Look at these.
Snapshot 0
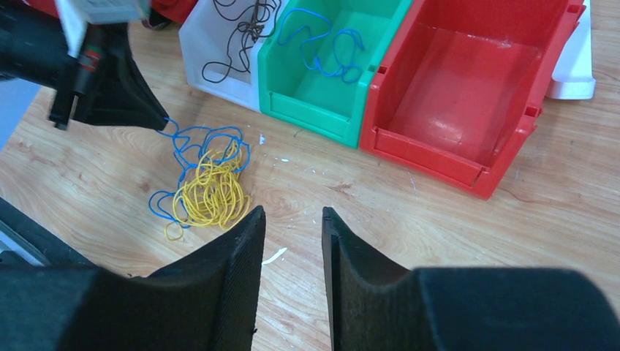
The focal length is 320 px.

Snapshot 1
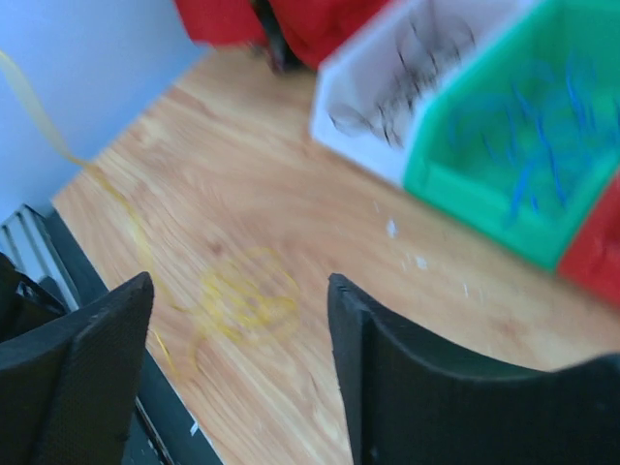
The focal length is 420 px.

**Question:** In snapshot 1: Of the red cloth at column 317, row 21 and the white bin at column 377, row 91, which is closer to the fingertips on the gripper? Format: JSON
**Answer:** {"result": "white bin"}

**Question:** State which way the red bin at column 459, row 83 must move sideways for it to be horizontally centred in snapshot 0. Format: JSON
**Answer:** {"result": "left"}

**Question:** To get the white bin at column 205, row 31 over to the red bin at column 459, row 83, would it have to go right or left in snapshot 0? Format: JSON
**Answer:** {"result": "right"}

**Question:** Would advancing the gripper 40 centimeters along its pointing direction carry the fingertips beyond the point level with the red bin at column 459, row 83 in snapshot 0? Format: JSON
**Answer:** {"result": true}

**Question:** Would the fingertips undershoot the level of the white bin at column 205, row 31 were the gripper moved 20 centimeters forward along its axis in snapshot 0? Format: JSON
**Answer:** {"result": true}

